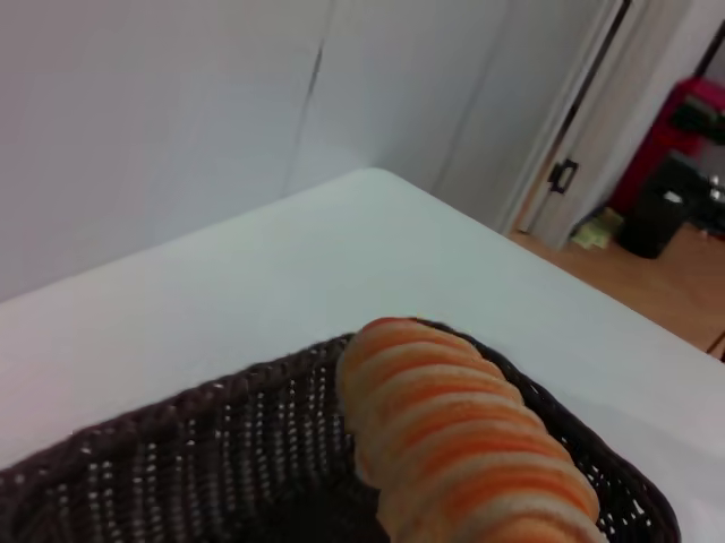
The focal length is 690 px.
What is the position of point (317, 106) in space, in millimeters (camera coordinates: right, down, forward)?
(-35, -156, 641)

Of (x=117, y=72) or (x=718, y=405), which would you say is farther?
(x=718, y=405)

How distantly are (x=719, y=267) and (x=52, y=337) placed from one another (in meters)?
2.13

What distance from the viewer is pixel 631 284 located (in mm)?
1899

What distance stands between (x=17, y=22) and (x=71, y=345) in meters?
0.21

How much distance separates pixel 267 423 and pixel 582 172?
63.23 inches

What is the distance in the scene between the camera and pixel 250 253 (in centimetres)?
62.3

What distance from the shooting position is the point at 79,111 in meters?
0.44

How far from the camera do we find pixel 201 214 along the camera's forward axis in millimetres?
593

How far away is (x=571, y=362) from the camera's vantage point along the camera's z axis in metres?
0.61

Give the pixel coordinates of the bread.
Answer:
[465,430]

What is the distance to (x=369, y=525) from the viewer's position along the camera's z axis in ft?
1.35

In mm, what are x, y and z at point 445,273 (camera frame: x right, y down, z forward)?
(90, -1, 683)

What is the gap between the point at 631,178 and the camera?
7.116 feet

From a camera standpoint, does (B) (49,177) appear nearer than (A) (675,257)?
Yes

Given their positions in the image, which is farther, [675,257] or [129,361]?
[675,257]

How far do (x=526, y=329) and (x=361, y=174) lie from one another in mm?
288

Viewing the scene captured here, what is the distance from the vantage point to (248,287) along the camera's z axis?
582 mm
